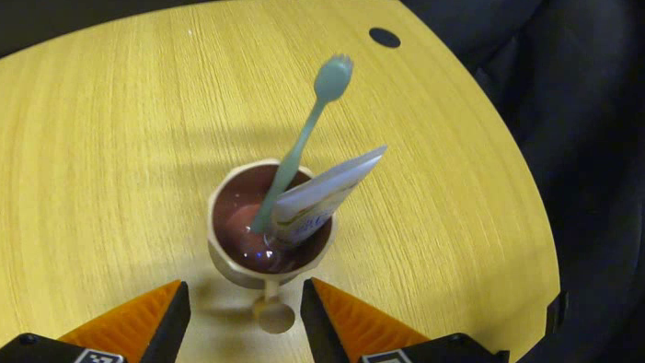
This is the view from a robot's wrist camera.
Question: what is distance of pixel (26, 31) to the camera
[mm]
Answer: About 177 mm from the camera.

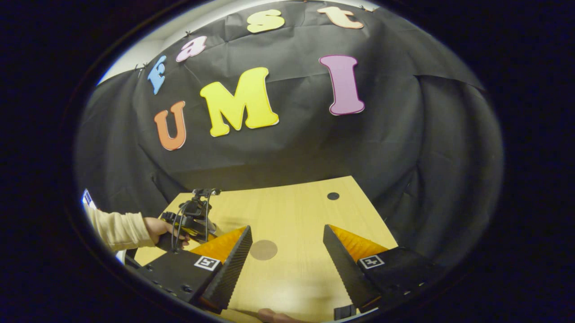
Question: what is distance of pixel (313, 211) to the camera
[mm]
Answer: About 541 mm from the camera.

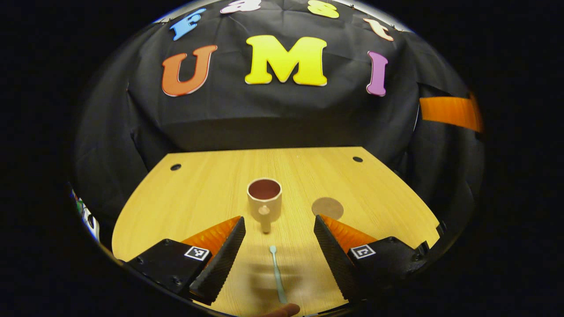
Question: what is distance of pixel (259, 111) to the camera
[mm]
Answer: About 537 mm from the camera.

